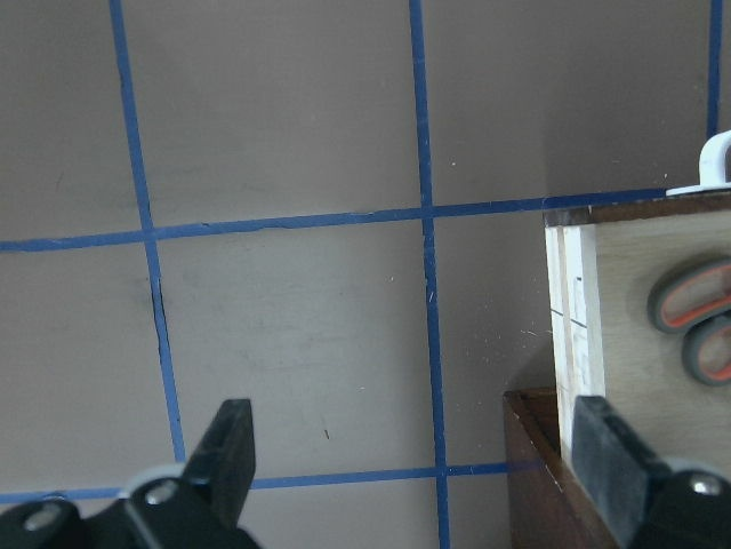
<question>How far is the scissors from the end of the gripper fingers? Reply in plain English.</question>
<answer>The gap between the jaw tips and the scissors is about 26.0 centimetres.</answer>
